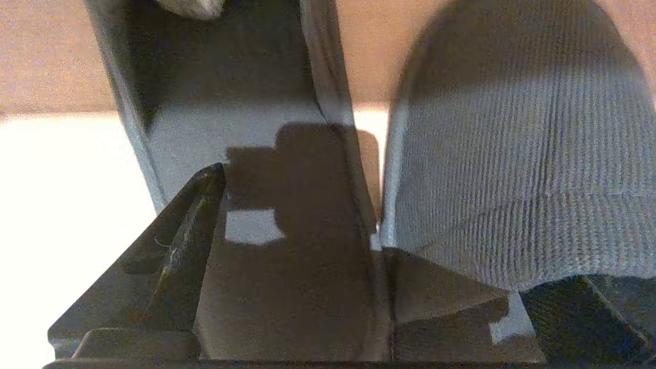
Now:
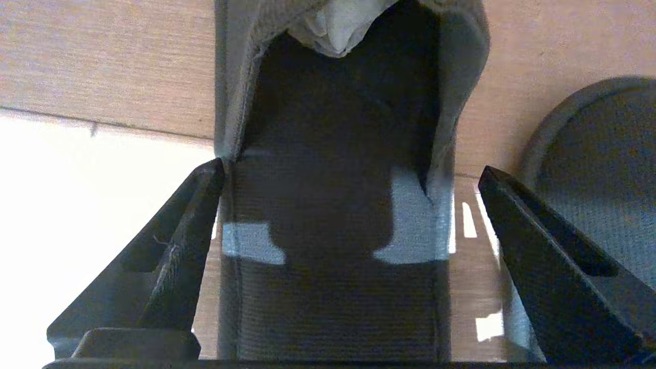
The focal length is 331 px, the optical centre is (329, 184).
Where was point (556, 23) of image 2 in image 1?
out of view
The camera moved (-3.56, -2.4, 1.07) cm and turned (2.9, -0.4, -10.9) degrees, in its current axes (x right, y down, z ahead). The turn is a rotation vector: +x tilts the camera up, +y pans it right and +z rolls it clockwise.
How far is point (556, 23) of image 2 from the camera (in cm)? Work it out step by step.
Same point in image 1: out of view, so can't triangulate
Depth ≈ 17.9 cm
